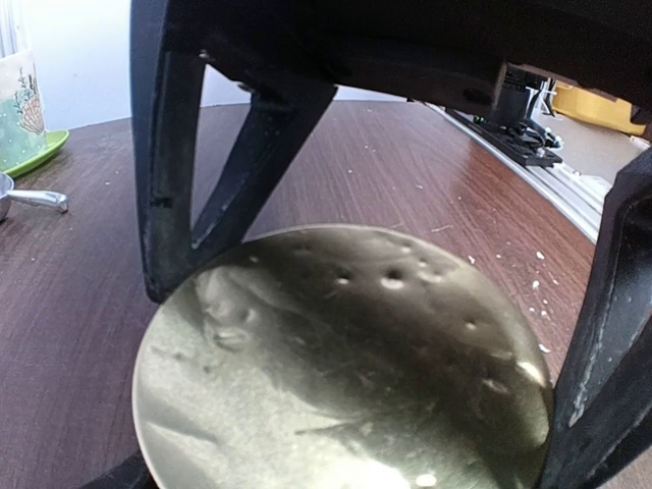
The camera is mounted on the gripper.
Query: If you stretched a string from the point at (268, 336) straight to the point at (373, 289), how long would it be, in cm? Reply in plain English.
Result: It's about 2.5 centimetres.
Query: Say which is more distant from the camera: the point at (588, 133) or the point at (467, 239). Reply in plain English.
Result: The point at (588, 133), I'd say.
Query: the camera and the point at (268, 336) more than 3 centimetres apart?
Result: Yes
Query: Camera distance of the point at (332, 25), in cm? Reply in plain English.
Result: The depth is 7.5 centimetres.
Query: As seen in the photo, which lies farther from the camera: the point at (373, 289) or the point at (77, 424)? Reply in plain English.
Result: The point at (77, 424) is the more distant one.
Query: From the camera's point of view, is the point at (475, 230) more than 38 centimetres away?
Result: No
